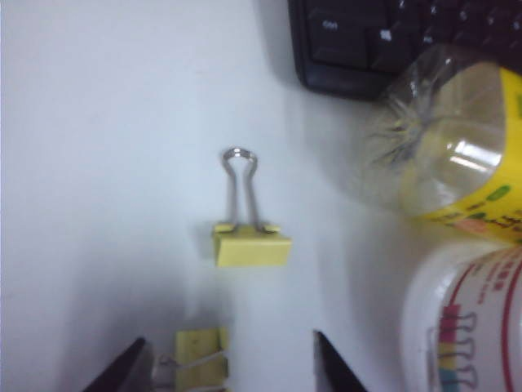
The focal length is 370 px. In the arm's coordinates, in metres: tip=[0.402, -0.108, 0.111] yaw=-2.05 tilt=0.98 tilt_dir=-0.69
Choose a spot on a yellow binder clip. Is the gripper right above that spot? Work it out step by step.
Yellow binder clip: pixel (256, 244)
Where the gripper would land: (211, 350)
Offset right in the picture ~ 0.011 m
Offset up in the picture ~ 0.034 m
Picture right, in the arm's axes = (cos(yaw), sin(yaw)) = (cos(-2.05), sin(-2.05)) = (-0.461, -0.887)
Picture up, in the arm's axes = (-sin(yaw), cos(yaw)) = (0.887, -0.461)
Move = offset right * picture right + offset up * picture up = 0.011 * (-0.461, -0.887) + 0.034 * (0.887, -0.461) = (0.025, -0.025) m
Target = tip + move = (0.402, -0.108) + (0.025, -0.025) = (0.427, -0.133) m
Distance to move = sqrt(0.025**2 + (-0.025)**2) = 0.035 m
Lined up (within 0.02 m)? 0.035 >= 0.02, so no
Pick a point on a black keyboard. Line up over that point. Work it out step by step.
Black keyboard: pixel (352, 44)
Where the gripper would land: (211, 350)
Offset right in the picture ~ 0.048 m
Offset up in the picture ~ 0.125 m
Picture right, in the arm's axes = (cos(yaw), sin(yaw)) = (cos(-2.05), sin(-2.05)) = (-0.461, -0.887)
Picture up, in the arm's axes = (-sin(yaw), cos(yaw)) = (0.887, -0.461)
Move = offset right * picture right + offset up * picture up = 0.048 * (-0.461, -0.887) + 0.125 * (0.887, -0.461) = (0.089, -0.100) m
Target = tip + move = (0.402, -0.108) + (0.089, -0.100) = (0.491, -0.208) m
Distance to move = sqrt(0.089**2 + (-0.100)**2) = 0.134 m
Lined up before moving (within 0.02 m)? 0.134 >= 0.02, so no
